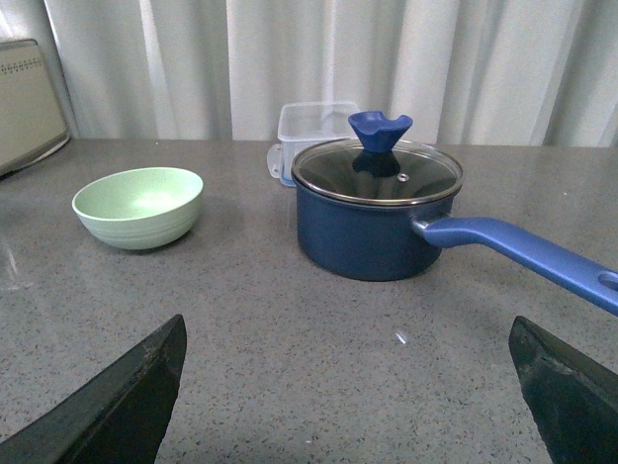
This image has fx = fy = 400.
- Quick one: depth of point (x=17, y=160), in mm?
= 638
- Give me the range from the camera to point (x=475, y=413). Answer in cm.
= 26
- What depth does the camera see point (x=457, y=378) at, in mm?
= 288
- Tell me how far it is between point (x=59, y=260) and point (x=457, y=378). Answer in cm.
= 40
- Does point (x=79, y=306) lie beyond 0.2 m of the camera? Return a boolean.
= True
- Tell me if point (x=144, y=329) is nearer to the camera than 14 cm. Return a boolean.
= False
